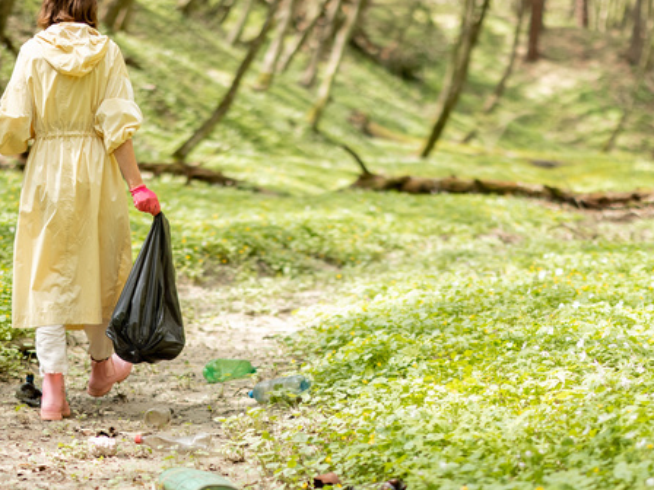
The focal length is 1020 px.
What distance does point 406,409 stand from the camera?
16.6 ft

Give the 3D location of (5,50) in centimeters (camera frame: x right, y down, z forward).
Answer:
(-525, -316, 1679)

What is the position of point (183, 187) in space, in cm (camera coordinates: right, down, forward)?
(-200, -79, 1424)

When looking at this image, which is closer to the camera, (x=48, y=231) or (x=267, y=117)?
(x=48, y=231)

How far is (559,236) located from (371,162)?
8467mm

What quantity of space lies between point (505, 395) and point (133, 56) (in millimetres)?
17278

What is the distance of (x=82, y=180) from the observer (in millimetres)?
5632

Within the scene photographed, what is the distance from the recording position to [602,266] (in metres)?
9.49

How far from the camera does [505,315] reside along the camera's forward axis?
6.93m

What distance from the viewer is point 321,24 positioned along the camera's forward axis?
3335cm

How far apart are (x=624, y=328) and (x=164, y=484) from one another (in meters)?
3.26

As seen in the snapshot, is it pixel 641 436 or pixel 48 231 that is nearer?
pixel 641 436

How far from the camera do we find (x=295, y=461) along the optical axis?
493 cm

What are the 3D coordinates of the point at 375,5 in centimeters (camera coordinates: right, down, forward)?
(188, -927, 4051)

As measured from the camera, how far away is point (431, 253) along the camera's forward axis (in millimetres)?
11164

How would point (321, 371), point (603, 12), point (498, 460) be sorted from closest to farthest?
point (498, 460)
point (321, 371)
point (603, 12)

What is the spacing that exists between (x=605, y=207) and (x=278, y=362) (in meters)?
9.92

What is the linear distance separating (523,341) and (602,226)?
8.72 meters

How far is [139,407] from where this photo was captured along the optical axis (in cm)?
601

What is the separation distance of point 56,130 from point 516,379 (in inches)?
111

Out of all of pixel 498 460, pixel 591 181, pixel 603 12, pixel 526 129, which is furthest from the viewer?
pixel 603 12

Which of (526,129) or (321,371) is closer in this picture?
(321,371)

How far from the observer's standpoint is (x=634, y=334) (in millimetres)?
6292
